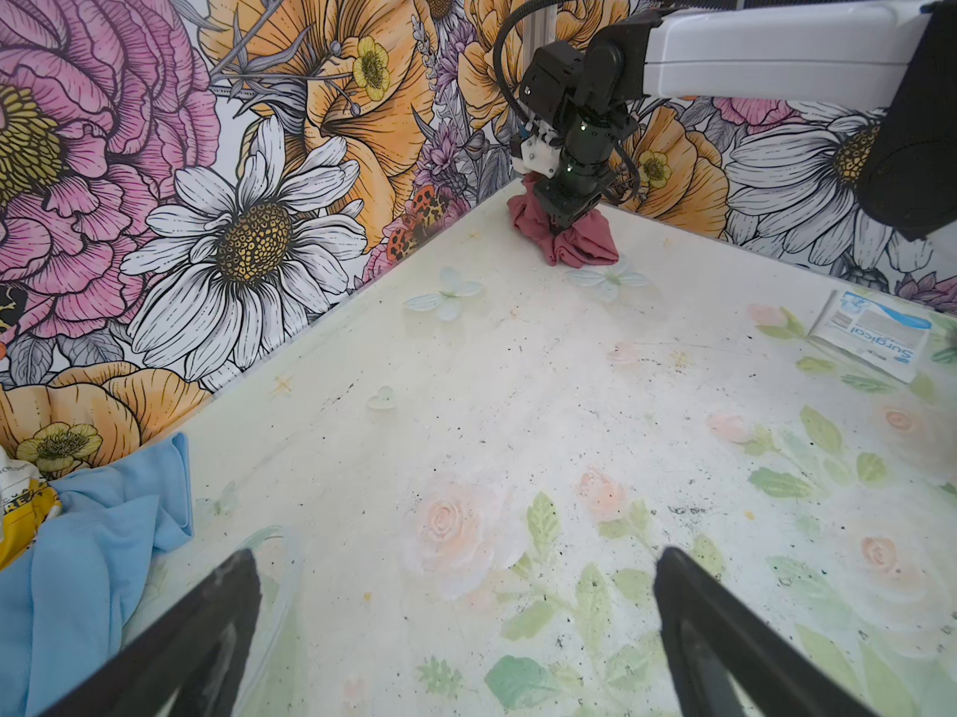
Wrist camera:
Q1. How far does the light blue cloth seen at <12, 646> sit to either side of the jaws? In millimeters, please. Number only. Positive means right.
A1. -319

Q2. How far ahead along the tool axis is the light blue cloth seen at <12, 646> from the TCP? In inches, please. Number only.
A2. 4.4

